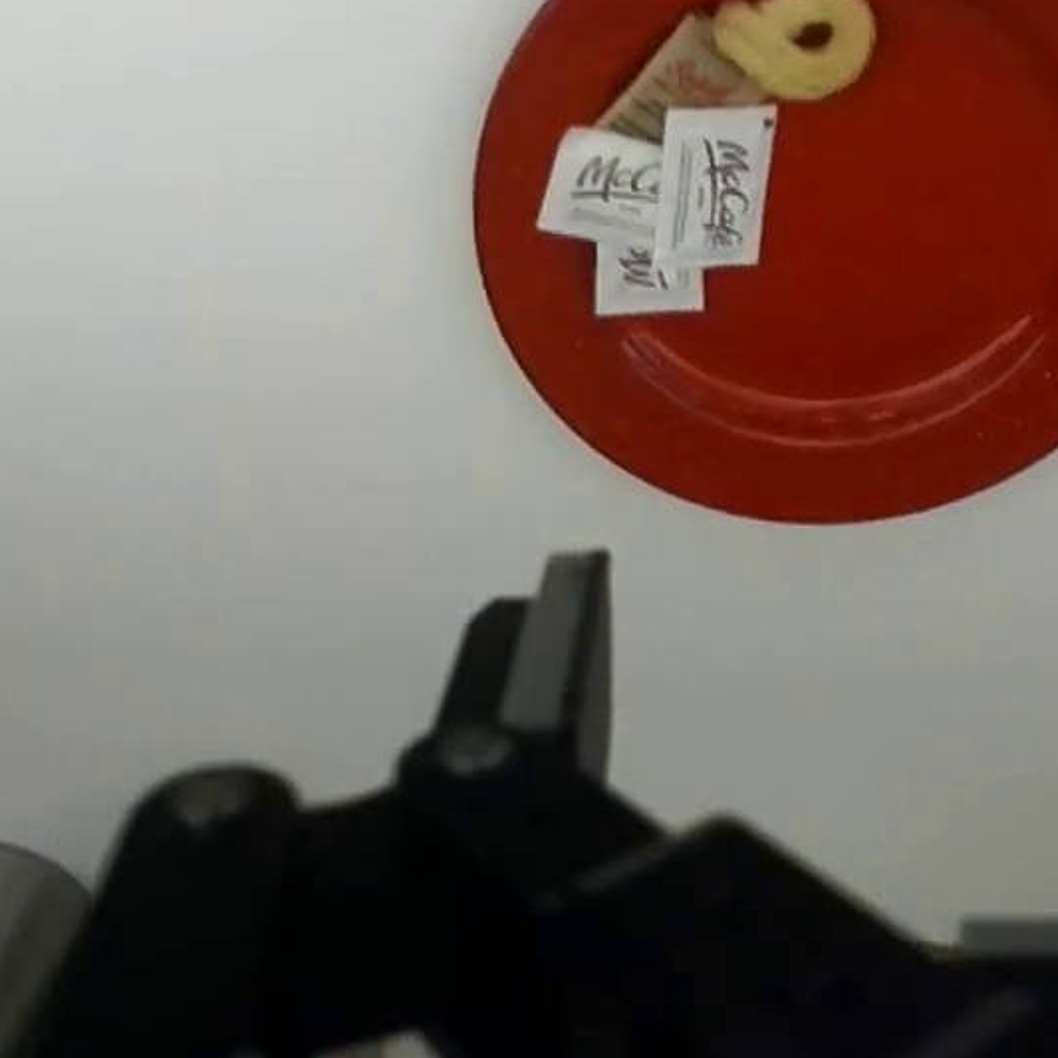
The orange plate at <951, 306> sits 566 mm from the camera.
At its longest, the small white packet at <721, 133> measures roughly 62 mm.
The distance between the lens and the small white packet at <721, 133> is 525 mm.
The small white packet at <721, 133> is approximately 38 mm in width.
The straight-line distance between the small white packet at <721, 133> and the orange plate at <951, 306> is 114 mm.
